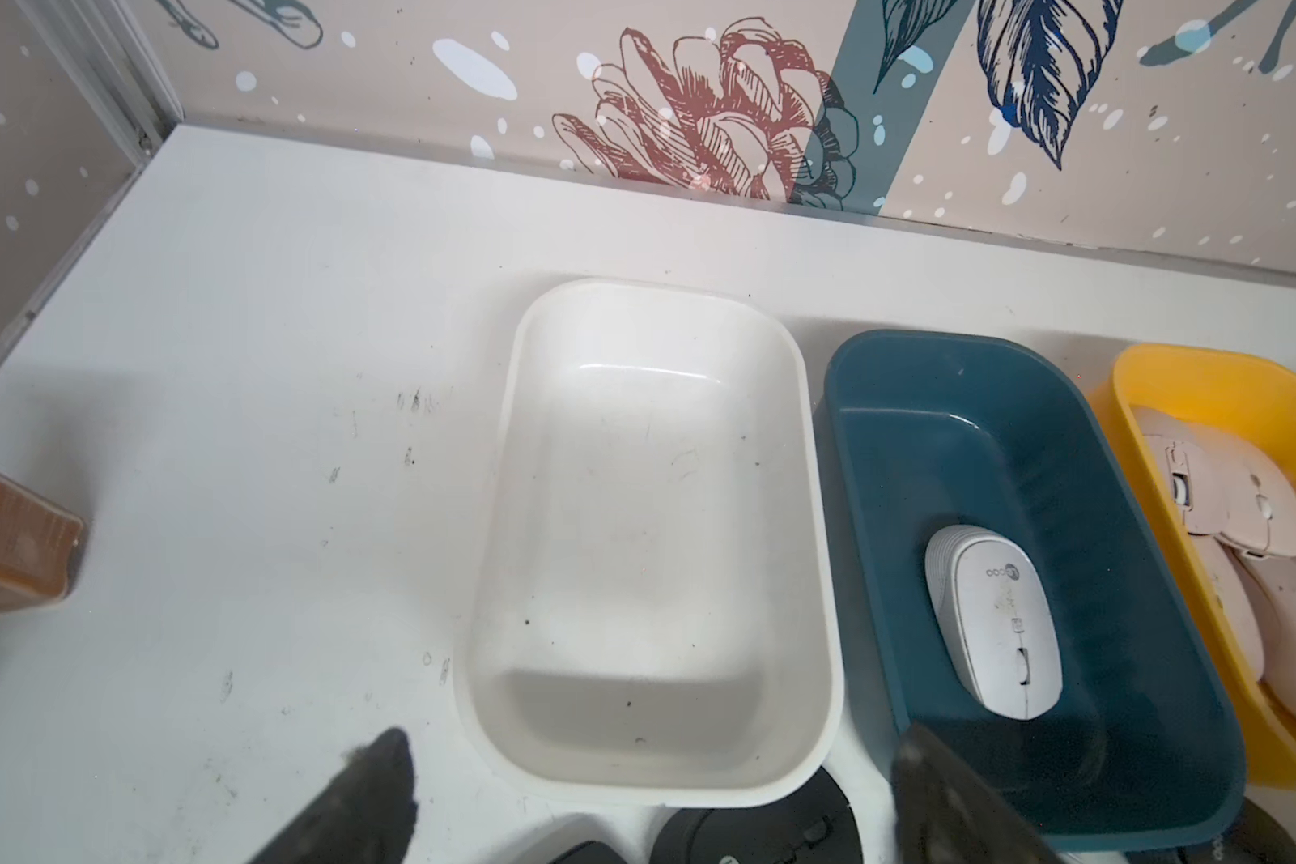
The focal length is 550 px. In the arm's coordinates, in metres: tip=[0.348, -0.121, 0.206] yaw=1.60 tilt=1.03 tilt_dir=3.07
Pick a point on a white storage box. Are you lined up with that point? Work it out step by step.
White storage box: at (650, 660)
Going straight down, the gripper lands at: (596, 776)
Offset right in the picture ≈ 0.030 m
Offset up in the picture ≈ 0.051 m
Picture right, in the arm's axes = (cos(yaw), sin(yaw)) = (cos(1.60), sin(1.60)) = (-0.029, 1.000)
Picture up, in the arm's axes = (-sin(yaw), cos(yaw)) = (-1.000, -0.029)
Move = offset right × picture right + offset up × picture up = 0.030 × (-0.029, 1.000) + 0.051 × (-1.000, -0.029) = (-0.052, 0.029) m
Target = tip + move = (0.348, -0.121) + (-0.052, 0.029) = (0.296, -0.092) m
Length of the move = √((-0.052)² + 0.029²) = 0.060 m
Lined up (within 0.02 m)? 0.060 ≥ 0.02, so no
